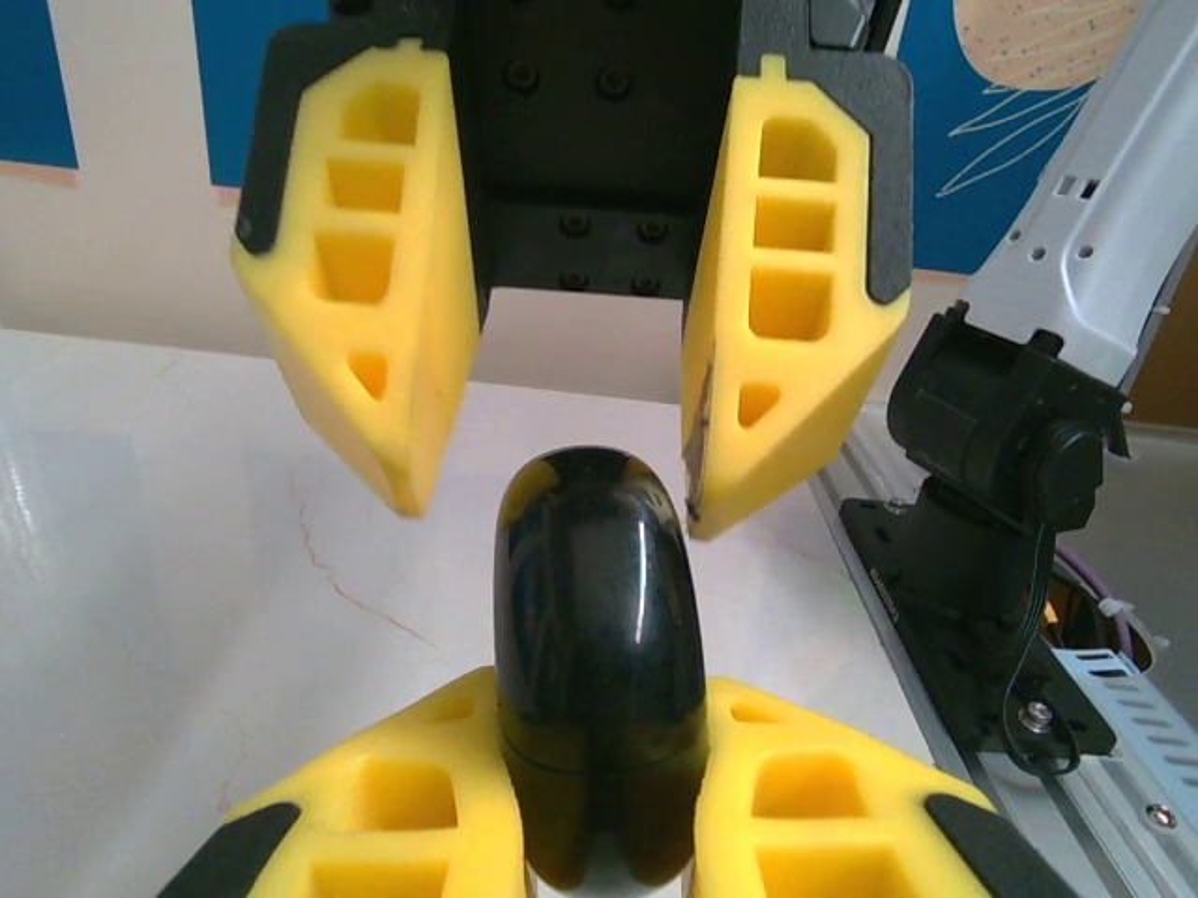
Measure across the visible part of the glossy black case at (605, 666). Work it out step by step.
Real size ≈ 1.9 cm
Opposite edges: (497, 672), (702, 661)
Size in the image = √((702 - 497)² + (672 - 661)²) = 205 px
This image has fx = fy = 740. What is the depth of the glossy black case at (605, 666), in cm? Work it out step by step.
Depth = focal length × real size / size in the image = 740 × 1.9 / 205 = 6.9 cm
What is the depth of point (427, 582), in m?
0.369
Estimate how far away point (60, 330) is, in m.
0.671
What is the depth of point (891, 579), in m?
0.398
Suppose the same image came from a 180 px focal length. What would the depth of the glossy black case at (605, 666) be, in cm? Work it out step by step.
Depth = focal length × real size / size in the image = 180 × 1.9 / 205 = 1.7 cm
